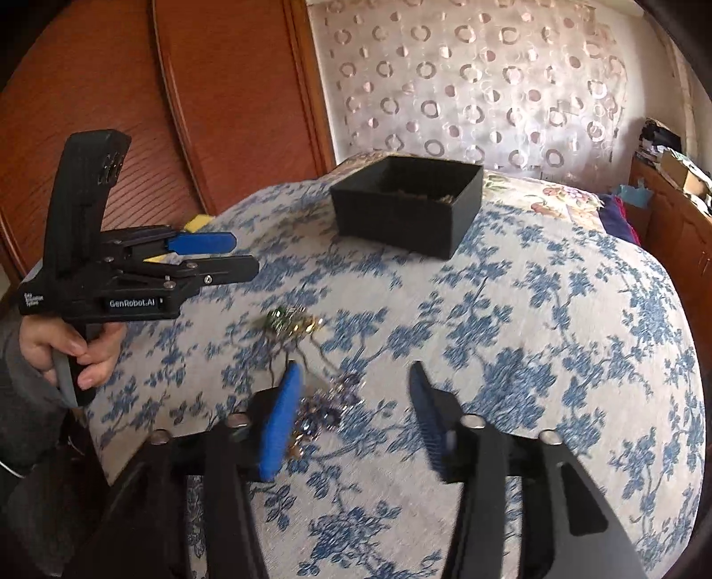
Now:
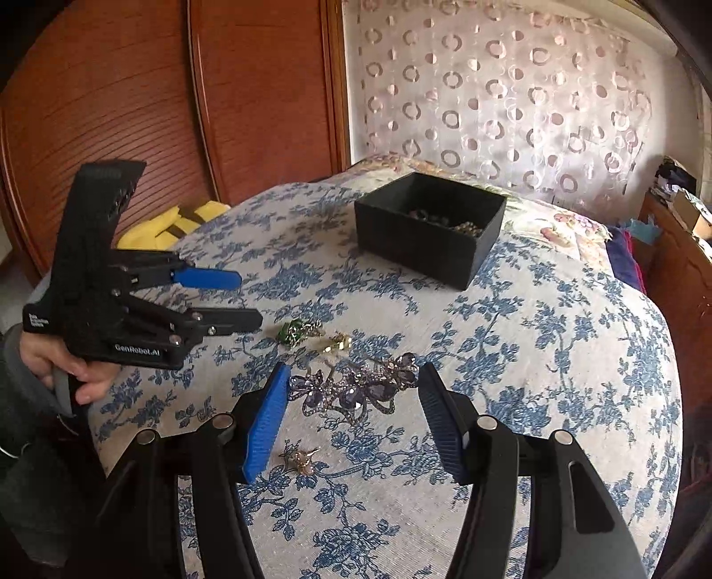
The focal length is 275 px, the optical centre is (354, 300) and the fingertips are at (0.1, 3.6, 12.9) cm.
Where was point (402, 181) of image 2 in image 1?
[377, 165]
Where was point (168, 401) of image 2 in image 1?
[162, 400]
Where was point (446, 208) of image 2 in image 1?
[424, 185]
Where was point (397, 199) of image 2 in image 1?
[373, 181]
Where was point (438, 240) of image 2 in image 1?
[416, 213]
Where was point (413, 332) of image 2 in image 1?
[398, 304]
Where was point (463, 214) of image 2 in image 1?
[441, 188]
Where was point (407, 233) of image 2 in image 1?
[385, 211]
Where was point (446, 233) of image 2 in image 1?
[420, 202]
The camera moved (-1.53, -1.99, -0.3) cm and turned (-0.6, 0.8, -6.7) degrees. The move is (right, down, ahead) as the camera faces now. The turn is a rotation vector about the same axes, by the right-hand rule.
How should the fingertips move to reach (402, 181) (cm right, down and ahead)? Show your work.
Same point in image 1: (377, 165)
Lens distortion: too large to triangulate
Depth ≈ 31.1 cm
Right of the camera ≈ 5.8 cm
Down from the camera ≈ -14.5 cm
Offset = (right, down, depth) - fingertips = (5.8, -14.5, 31.1) - (0.1, 3.6, 12.9) = (5.7, -18.1, 18.2) cm
Between the fingers? no
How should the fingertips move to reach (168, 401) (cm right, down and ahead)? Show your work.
Same point in image 1: (162, 400)
Lens distortion: too large to triangulate
Depth ≈ 16.9 cm
Right of the camera ≈ -14.7 cm
Down from the camera ≈ 7.9 cm
Offset = (right, down, depth) - fingertips = (-14.7, 7.9, 16.9) - (0.1, 3.6, 12.9) = (-14.8, 4.3, 4.0) cm
Between the fingers? no
